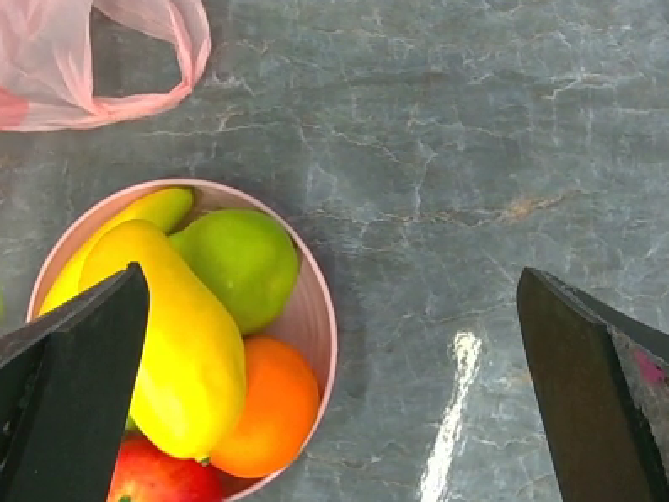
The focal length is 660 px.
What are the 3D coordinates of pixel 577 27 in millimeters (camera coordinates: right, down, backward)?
(150, -138, -395)

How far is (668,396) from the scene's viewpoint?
3.32 inches

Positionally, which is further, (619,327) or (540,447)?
(540,447)

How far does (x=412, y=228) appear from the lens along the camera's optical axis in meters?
0.412

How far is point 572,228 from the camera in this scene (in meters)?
0.397

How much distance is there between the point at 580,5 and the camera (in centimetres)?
39.4

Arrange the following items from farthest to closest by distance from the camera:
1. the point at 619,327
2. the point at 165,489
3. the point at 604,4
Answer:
the point at 604,4 > the point at 165,489 > the point at 619,327

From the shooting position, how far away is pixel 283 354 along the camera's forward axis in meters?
0.371

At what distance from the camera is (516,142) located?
0.402 m

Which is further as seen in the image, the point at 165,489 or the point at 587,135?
the point at 587,135

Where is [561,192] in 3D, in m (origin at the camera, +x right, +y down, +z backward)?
(0.138, -0.036, -0.398)

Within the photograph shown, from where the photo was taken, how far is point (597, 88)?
39.4 cm

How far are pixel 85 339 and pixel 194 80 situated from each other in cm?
31.9

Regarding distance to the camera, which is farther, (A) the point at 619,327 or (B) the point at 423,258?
(B) the point at 423,258

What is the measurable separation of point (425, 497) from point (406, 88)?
253 millimetres

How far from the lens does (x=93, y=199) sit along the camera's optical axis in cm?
44.4

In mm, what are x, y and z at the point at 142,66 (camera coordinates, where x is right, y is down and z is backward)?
(-130, -125, -438)

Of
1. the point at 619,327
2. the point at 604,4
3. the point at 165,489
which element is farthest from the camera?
the point at 604,4

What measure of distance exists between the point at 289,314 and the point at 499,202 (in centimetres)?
14.5

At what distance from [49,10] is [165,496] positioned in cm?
29.6

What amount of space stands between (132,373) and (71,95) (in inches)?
12.16

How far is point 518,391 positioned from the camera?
0.404 m

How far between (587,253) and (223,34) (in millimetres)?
271
